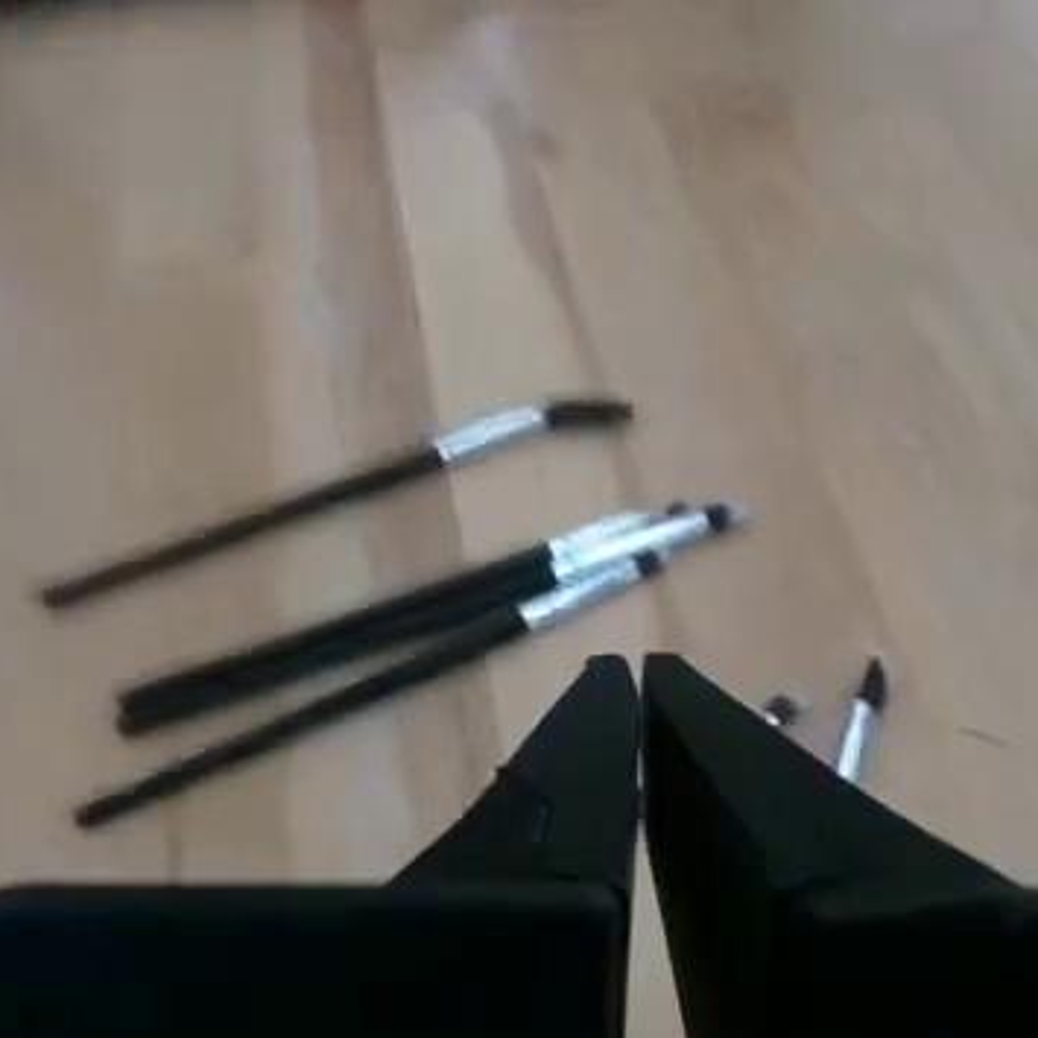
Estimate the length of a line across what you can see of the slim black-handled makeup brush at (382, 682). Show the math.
True size ≈ 14.2 cm
Edge pixels: (77, 823), (659, 556)
Apparent size = √((659 − 77)² + (823 − 556)²) = 640 px
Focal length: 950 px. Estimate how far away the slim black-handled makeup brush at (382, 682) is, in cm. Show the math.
Distance = focal length × true size ÷ apparent size = 950 × 14.2 ÷ 640 = 21.1 cm
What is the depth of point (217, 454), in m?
0.26
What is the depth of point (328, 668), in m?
0.22
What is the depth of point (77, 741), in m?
0.21
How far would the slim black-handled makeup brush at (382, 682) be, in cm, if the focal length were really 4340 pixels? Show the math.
Distance = focal length × true size ÷ apparent size = 4340 × 14.2 ÷ 640 = 96.3 cm
